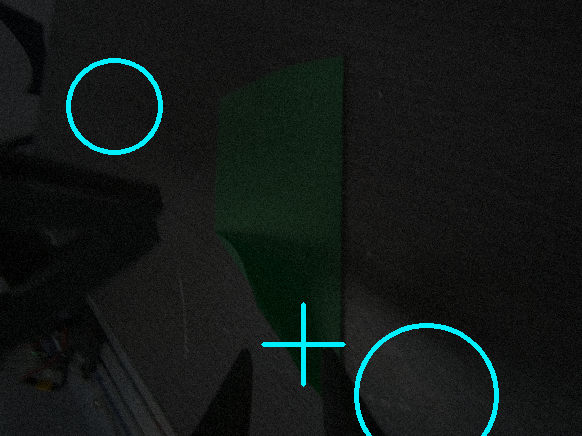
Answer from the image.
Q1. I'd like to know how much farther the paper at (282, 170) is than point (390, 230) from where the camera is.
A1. Around 3.4cm

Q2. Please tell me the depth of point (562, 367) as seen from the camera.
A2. Around 10.0cm

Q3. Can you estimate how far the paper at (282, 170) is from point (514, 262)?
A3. Around 12.9cm

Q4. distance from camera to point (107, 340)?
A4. Around 28.2cm

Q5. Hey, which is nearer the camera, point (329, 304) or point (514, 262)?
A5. Point (514, 262)

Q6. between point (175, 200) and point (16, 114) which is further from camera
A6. Point (16, 114)

